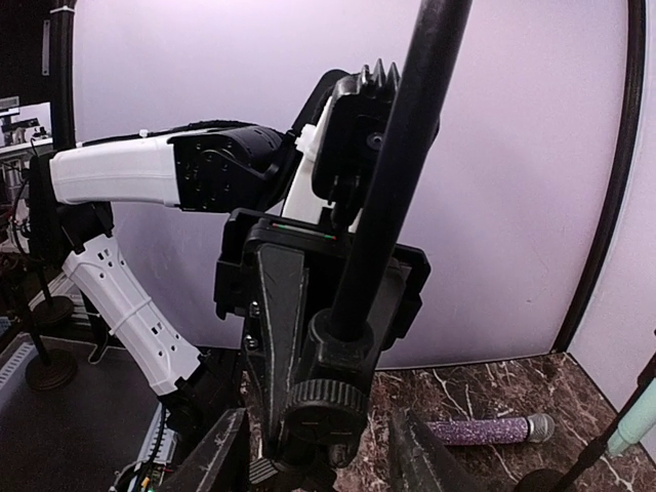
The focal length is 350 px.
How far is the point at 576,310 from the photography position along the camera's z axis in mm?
633

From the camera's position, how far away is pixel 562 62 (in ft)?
1.48

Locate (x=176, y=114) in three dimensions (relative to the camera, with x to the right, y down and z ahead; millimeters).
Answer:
(-209, -196, 467)

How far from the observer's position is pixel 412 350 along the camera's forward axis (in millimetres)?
658

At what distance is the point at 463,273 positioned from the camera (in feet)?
1.97

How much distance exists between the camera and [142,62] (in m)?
0.43

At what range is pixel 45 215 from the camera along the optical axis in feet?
0.96

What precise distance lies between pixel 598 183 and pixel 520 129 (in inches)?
9.36

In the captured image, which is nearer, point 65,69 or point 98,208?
point 98,208

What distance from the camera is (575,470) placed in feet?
0.96

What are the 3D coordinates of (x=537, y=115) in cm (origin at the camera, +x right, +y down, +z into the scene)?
(37.4, -22.4, 49.0)

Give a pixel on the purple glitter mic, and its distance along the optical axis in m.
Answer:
(482, 428), 0.440 m

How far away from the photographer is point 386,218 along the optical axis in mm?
77

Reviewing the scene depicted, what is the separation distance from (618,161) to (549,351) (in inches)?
18.42

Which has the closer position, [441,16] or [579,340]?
[441,16]

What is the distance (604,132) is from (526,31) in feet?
0.85

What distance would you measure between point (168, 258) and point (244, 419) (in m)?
0.53

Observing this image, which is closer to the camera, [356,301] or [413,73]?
[413,73]
